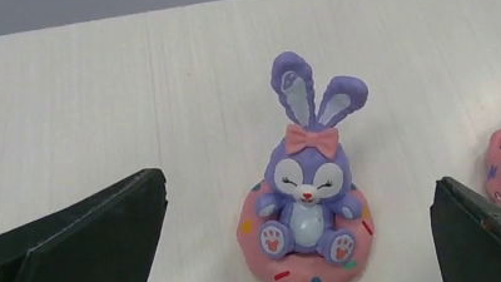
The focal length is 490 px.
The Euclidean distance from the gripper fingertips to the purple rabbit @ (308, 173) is 2.1 inches.
